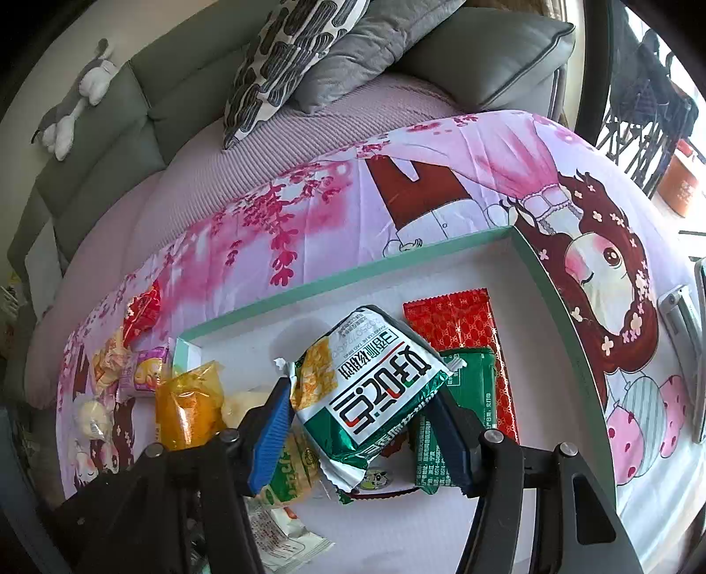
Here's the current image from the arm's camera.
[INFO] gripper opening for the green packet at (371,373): 61 mm
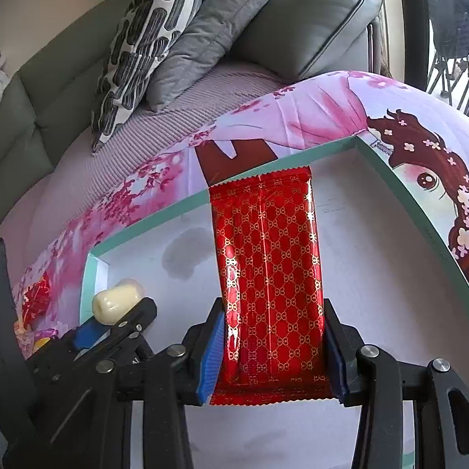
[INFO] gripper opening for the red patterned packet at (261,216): 42 mm
